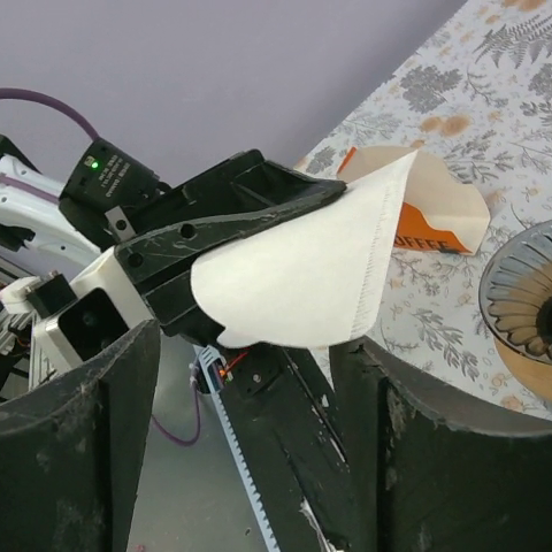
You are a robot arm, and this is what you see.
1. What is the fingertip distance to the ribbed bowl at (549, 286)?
28.9 centimeters
